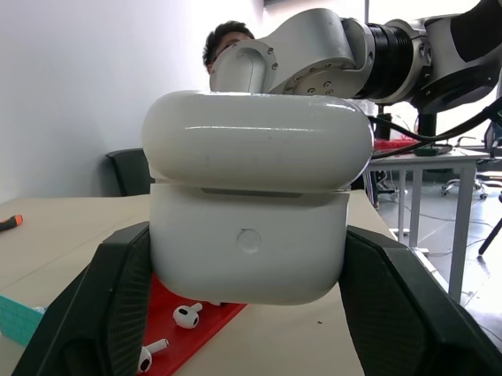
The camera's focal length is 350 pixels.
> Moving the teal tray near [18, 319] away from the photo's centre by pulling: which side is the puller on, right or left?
left
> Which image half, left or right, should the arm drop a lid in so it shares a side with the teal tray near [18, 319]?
left
